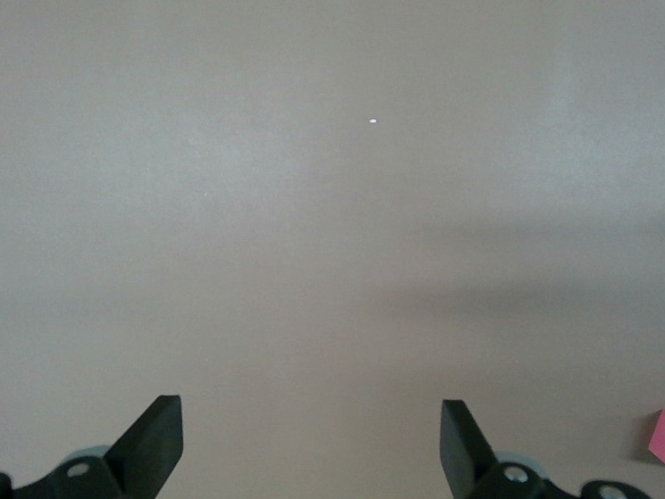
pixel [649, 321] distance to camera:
57.2 centimeters
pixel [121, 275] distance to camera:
60.0 centimeters
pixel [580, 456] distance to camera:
60.0 centimeters
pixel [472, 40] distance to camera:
53.9 centimeters
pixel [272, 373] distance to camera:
60.7 centimeters
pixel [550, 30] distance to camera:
53.3 centimeters
